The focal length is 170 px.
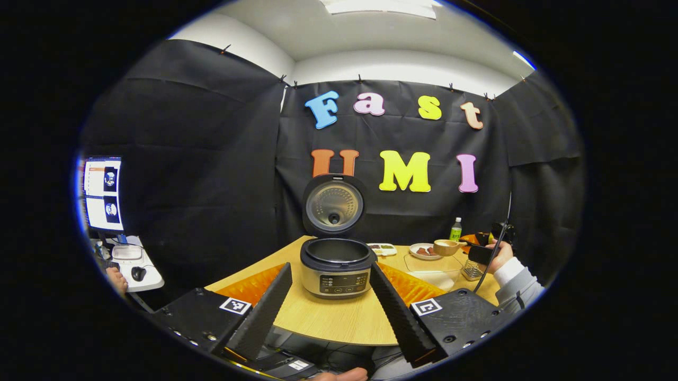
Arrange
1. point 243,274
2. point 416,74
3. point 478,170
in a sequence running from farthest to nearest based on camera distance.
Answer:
point 416,74 → point 478,170 → point 243,274

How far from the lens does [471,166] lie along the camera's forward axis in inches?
36.42

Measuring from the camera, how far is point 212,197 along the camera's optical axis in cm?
72.8

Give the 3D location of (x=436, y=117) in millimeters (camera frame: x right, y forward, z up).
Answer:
(751, 1002, 644)

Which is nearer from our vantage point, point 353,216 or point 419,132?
point 353,216

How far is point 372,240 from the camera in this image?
1.040 meters

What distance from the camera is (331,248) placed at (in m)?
0.532

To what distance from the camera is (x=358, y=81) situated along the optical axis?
1.090m

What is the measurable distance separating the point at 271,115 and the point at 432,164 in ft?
3.908

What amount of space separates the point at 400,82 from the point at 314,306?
1644mm

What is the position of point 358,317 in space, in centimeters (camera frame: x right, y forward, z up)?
(5.5, 31.2, -36.3)

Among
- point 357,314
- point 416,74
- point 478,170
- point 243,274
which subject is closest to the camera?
point 357,314

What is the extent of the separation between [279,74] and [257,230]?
4.689ft

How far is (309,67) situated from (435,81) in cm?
126.1

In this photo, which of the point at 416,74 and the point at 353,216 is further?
the point at 416,74

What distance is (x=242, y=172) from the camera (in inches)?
35.30

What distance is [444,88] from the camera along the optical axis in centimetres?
97.0

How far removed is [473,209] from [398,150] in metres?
0.753

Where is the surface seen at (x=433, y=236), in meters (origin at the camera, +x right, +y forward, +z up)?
(0.652, 0.981, -0.347)

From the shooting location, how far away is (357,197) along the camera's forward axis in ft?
1.839

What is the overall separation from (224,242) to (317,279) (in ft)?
2.406

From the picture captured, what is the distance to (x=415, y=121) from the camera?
3.383 ft
